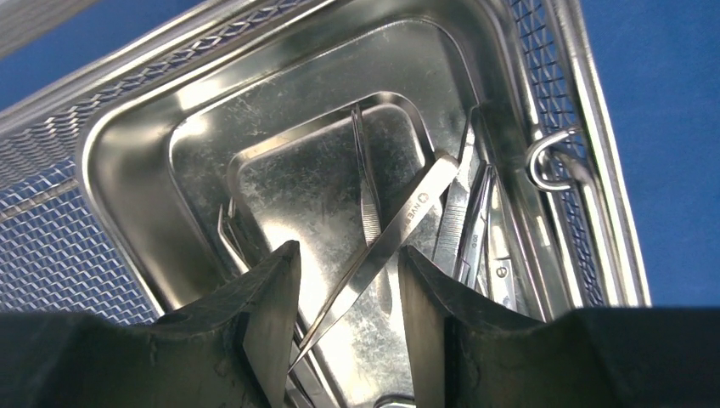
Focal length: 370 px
Input: Give me the depth of pixel (334, 92). (Unit: centimeters)
Output: 16.4 cm.
Input: the depth at pixel (139, 218)? (Unit: centimeters)
Output: 15.5 cm.
Input: How far away does pixel (327, 291) sit from the point where this was shot? (Unit: centimeters)
Output: 19.2 cm.
Input: Can you tell how far pixel (441, 117) is from the camera? (Unit: centimeters)
Output: 16.2 cm.
Input: I need the actual distance from pixel (327, 291) to pixel (139, 218), not the on-screen one. (Unit: centimeters)
Output: 9.4 cm.
Input: the depth at pixel (220, 140)? (Unit: centimeters)
Output: 17.5 cm.
Input: Please tell me the depth of pixel (214, 206) as seen from the camera. (Unit: centimeters)
Output: 18.6 cm.
Input: how far is it pixel (220, 140) to pixel (214, 206)
(Unit: centimeters)
Output: 3.4 cm.
